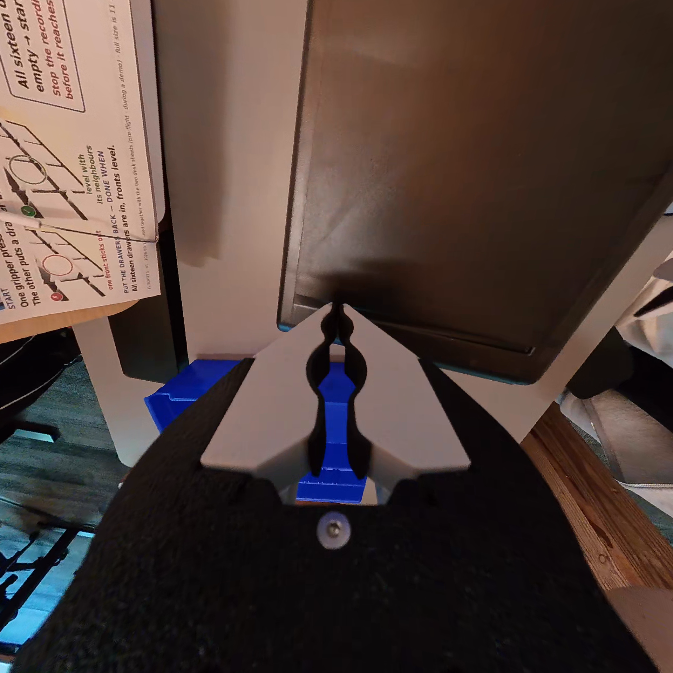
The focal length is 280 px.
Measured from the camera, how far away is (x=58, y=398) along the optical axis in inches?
64.54

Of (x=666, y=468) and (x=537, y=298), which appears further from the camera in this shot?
(x=666, y=468)

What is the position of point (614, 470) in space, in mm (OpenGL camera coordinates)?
(520, -250, -528)

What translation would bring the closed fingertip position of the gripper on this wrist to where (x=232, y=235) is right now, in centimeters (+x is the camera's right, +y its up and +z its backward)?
(-12.8, 11.0, -19.6)

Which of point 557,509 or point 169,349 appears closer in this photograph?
point 557,509

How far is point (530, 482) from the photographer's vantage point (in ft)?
0.202

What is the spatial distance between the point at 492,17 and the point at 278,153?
0.253 metres

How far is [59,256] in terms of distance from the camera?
0.700 feet

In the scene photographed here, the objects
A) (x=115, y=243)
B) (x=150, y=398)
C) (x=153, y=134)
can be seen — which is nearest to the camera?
(x=115, y=243)

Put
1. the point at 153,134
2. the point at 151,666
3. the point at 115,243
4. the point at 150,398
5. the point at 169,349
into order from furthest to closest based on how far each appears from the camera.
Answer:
the point at 169,349 > the point at 150,398 > the point at 153,134 > the point at 115,243 > the point at 151,666

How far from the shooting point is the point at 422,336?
15.7 centimetres

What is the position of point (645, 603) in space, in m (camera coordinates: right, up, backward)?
(0.317, -0.273, -0.289)

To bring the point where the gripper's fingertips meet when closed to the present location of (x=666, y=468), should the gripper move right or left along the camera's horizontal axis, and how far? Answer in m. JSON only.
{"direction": "right", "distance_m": 0.537}

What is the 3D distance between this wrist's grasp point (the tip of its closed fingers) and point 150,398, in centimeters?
33.4

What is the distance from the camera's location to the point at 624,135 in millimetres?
106

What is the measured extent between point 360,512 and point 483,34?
149 millimetres

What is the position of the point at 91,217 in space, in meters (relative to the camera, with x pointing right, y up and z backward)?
(-0.186, 0.090, -0.214)

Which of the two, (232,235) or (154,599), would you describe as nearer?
(154,599)

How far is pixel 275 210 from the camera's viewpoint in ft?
1.083

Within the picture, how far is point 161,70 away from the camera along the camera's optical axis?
0.273 meters

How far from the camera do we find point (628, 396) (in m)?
0.528

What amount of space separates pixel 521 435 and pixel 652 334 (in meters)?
0.249

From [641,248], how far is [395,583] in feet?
1.498

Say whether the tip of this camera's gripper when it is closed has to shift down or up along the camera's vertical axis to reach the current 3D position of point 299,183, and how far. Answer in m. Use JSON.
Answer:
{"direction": "up", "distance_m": 0.053}

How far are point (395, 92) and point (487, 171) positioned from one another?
0.047 metres

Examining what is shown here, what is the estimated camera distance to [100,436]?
1.804 m

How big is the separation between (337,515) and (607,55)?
16.4 cm
